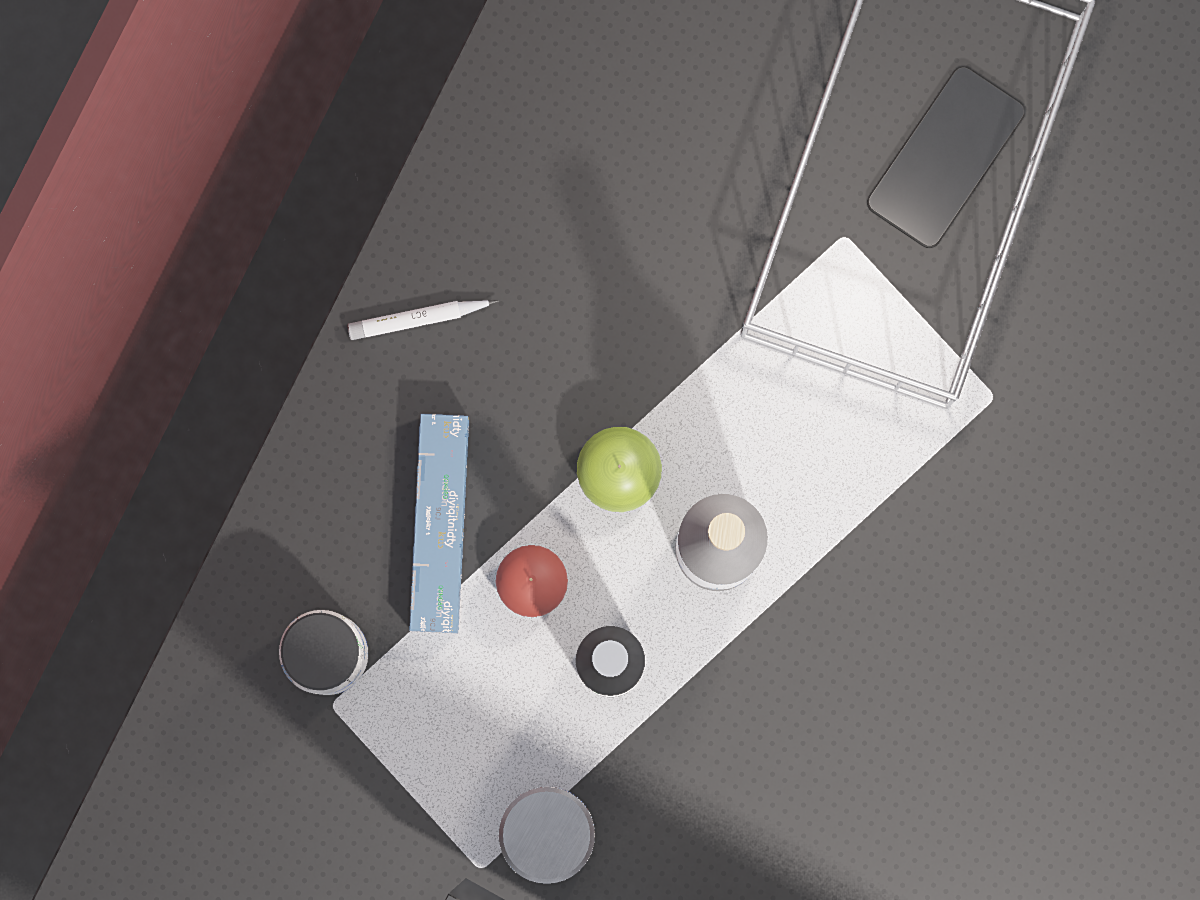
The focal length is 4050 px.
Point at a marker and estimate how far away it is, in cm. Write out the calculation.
Position in the image: (414, 318)
Edges: (349, 331), (497, 301)
Size in the image = sqrt((497 - 349)^2 + (331 - 301)^2) = 151 px
Real size: about 13.5 cm
Distance from the camera = focal length * real size / size in the image = 4050 * 13.5 / 151 = 362.1 cm
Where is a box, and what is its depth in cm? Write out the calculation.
Position in the image: (439, 523)
Edges: (434, 631), (444, 415)
Size in the image = sqrt((444 - 434)^2 + (631 - 415)^2) = 216 px
Real size: about 19.2 cm
Distance from the camera = focal length * real size / size in the image = 4050 * 19.2 / 216 = 360.0 cm
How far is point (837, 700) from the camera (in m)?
3.620
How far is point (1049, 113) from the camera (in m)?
3.630
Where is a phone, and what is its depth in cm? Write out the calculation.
Position in the image: (946, 157)
Edges: (897, 228), (994, 85)
Size in the image = sqrt((994 - 897)^2 + (228 - 85)^2) = 173 px
Real size: about 15.7 cm
Distance from the camera = focal length * real size / size in the image = 4050 * 15.7 / 173 = 367.5 cm
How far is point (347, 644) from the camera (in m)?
3.524
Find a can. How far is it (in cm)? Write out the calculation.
Position in the image: (546, 835)
Edges: (547, 787), (547, 883)
Size in the image = 883 - 787 = 96 px
Real size: about 8.4 cm
Distance from the camera = focal length * real size / size in the image = 4050 * 8.4 / 96 = 354.4 cm
